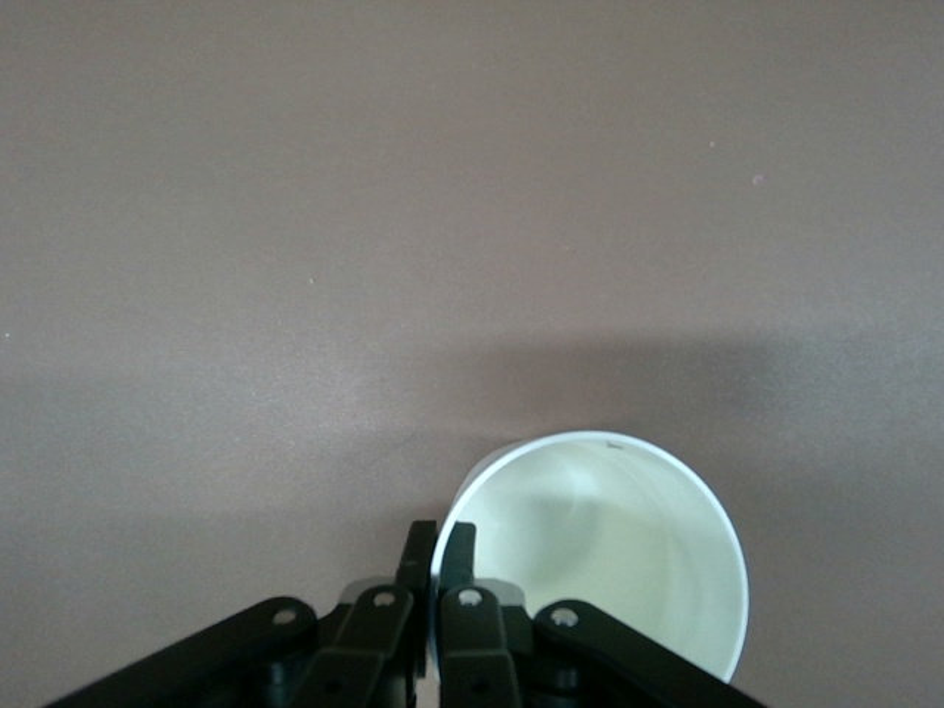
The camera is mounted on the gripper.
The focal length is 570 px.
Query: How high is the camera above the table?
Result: roughly 21.9 cm
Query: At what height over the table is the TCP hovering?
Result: roughly 5.1 cm
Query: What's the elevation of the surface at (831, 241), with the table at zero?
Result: roughly 0.0 cm
